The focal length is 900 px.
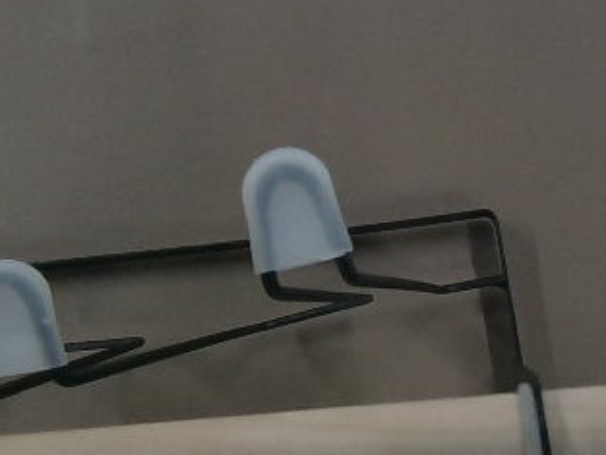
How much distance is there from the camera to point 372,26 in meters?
0.359

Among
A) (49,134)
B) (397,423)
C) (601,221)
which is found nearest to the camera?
(397,423)

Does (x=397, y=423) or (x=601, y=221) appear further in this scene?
(x=601, y=221)

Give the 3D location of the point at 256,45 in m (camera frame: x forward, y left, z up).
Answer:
(0.367, 0.018, 0.072)

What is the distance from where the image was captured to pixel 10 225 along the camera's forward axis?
37.8cm

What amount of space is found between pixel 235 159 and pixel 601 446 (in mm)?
235

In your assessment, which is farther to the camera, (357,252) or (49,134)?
(49,134)

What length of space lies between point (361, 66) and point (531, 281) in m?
0.107

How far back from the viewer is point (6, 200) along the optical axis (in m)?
0.380

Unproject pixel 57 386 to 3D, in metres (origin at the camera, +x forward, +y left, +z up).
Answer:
(0.363, 0.096, -0.063)

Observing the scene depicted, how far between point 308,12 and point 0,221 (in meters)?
0.149

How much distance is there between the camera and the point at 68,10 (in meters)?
0.384

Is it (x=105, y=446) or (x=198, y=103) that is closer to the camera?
(x=105, y=446)

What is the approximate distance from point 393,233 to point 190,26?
11.7 cm

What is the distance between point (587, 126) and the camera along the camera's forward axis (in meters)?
0.337

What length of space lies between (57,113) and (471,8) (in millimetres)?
170

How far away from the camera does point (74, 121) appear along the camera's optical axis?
37.7cm

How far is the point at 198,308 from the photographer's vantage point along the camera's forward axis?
0.357 metres

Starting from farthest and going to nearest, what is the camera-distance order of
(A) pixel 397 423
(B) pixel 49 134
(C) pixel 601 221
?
(B) pixel 49 134, (C) pixel 601 221, (A) pixel 397 423

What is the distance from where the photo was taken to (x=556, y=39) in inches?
13.55

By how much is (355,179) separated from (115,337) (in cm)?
11.3

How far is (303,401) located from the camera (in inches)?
13.47

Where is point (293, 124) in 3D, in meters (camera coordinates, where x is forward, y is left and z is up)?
(0.359, 0.003, 0.040)
